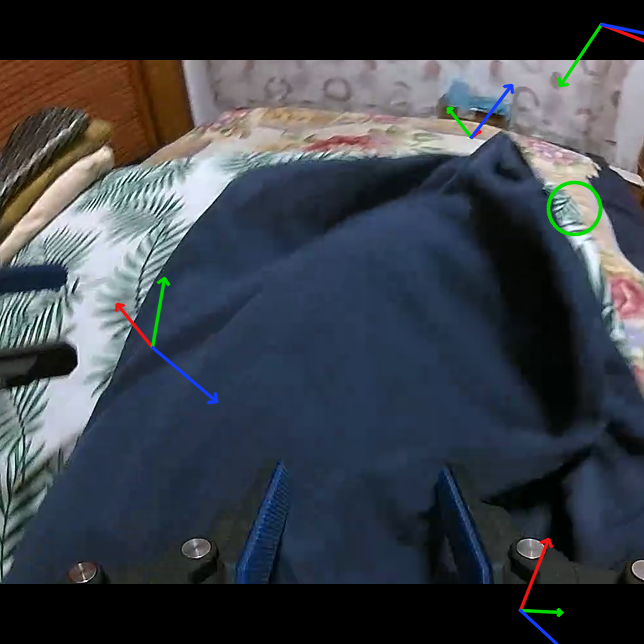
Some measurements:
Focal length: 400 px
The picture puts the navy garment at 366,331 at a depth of 13.9 cm.
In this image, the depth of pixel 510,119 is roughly 148.9 cm.
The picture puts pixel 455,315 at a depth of 14.3 cm.
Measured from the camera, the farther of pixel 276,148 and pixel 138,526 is pixel 276,148.
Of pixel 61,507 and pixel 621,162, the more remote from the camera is pixel 621,162.
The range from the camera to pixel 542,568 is 5.7 cm.
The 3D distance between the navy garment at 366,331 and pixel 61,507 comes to 11.9 cm.
